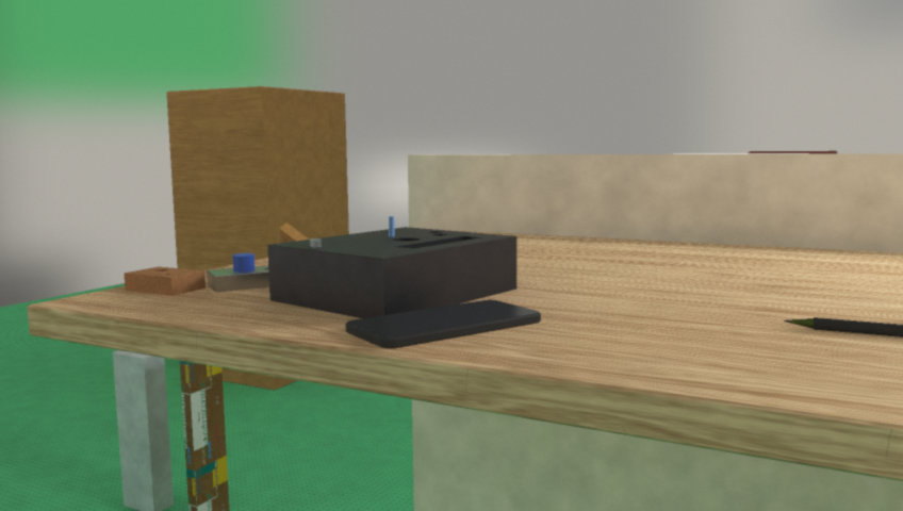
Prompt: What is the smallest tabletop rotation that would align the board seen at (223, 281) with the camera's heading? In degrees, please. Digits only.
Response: 63

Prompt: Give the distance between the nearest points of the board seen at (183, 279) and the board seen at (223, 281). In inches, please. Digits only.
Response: 0.2

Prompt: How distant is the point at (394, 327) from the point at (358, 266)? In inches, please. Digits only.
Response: 3.4

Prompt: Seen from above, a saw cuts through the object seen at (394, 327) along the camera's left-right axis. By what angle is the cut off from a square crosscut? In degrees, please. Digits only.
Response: 56

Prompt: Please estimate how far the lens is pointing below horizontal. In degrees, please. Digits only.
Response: 8

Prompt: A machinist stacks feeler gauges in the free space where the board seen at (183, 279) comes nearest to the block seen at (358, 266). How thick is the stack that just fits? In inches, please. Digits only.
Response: 4.1

